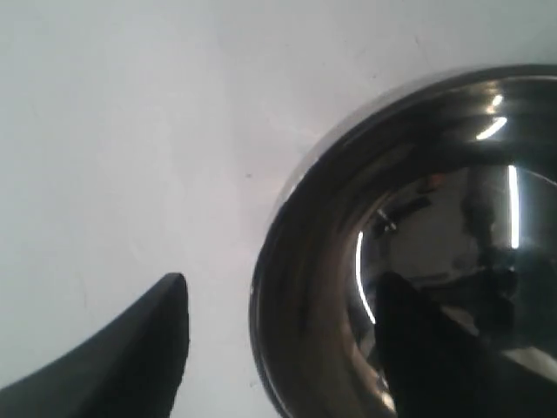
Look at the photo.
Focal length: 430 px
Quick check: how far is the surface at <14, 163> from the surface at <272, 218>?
A straight line from the surface at <14, 163> to the surface at <272, 218> would be 107 millimeters long.
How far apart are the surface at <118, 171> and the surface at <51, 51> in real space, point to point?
A straight line from the surface at <118, 171> to the surface at <51, 51> would be 50 millimeters long.
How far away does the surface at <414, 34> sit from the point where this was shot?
The range from the camera to the surface at <414, 34> is 152 millimeters.
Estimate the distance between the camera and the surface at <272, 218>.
The surface at <272, 218> sits 174 millimeters from the camera.
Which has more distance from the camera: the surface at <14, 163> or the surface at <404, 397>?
Seen from the camera, of the surface at <404, 397> and the surface at <14, 163> the further one is the surface at <14, 163>.
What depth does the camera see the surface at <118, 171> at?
From the lens, the surface at <118, 171> is about 173 millimeters away.
